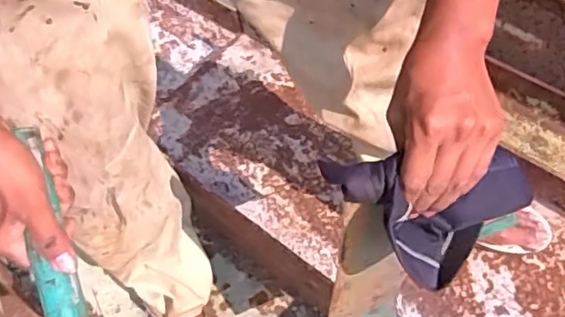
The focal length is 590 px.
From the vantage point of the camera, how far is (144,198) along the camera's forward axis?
73.1 centimetres

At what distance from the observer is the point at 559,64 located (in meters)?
1.251

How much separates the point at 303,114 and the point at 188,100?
8.82 inches

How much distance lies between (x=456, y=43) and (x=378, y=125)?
243 millimetres

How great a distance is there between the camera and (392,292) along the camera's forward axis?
2.229 ft

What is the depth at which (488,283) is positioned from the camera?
0.872 metres

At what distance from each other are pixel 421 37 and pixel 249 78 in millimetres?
692

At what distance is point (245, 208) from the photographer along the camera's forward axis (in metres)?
0.973

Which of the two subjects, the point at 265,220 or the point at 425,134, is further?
the point at 265,220

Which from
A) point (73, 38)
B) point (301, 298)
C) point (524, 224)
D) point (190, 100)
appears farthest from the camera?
point (190, 100)

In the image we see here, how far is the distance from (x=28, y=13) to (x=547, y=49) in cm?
108.7

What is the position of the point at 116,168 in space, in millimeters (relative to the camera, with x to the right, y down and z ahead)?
(-185, 11, 654)

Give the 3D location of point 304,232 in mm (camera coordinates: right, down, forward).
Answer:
(35, 119, 947)

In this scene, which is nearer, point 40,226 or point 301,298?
point 40,226

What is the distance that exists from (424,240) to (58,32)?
37.1 centimetres

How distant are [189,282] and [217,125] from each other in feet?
1.043

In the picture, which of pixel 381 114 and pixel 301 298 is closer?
pixel 381 114

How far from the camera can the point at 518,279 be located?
2.848ft

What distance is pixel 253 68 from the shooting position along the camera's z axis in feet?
3.735

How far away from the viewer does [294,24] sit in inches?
26.64

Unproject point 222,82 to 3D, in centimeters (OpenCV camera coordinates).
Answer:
(-11.5, -14.6, 112.7)

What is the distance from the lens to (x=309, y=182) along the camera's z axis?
99.2 centimetres

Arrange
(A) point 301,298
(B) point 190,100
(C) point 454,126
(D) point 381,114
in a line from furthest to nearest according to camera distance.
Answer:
(B) point 190,100, (A) point 301,298, (D) point 381,114, (C) point 454,126
